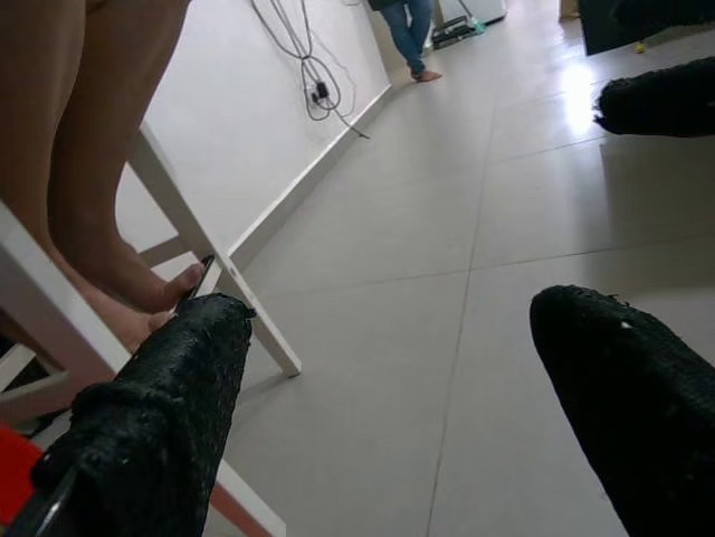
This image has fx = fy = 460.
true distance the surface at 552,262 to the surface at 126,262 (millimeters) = 735
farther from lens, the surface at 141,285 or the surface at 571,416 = surface at 141,285
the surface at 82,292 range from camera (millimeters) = 517
